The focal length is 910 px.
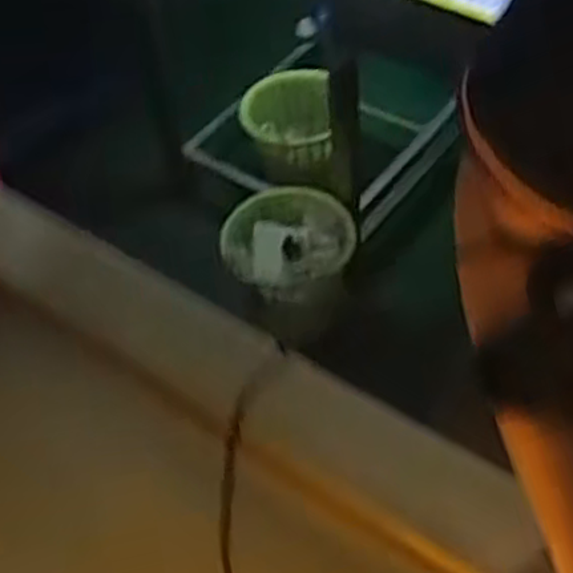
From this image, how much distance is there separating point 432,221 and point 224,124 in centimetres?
53.2

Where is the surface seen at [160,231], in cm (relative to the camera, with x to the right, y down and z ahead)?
(-29.5, -12.8, 213.1)

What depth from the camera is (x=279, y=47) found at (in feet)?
7.03

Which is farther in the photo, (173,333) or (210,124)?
(210,124)

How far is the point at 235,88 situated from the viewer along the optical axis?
210.9 centimetres

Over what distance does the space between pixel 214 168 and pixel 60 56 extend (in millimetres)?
442

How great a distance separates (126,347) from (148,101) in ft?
4.40

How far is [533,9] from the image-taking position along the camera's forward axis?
14.28 inches

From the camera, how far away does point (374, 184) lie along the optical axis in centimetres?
187.6

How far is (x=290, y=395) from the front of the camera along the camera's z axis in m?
0.68

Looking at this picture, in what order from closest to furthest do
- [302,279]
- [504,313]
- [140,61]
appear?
[504,313]
[302,279]
[140,61]

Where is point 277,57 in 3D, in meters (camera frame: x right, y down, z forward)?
(-0.022, -0.539, 2.129)

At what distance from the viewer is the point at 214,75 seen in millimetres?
2013

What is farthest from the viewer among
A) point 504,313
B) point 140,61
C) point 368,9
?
point 140,61

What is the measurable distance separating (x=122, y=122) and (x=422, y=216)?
2.231 feet

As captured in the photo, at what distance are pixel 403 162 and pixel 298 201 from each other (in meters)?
0.29

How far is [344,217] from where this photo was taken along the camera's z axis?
1.73 m

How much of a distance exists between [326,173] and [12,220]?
120.1 cm

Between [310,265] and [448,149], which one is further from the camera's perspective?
[448,149]

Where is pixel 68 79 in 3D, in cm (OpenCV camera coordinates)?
(-44.4, -42.2, 184.1)

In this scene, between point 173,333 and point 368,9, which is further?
point 368,9

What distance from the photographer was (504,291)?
16.36 inches

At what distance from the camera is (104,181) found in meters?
2.04
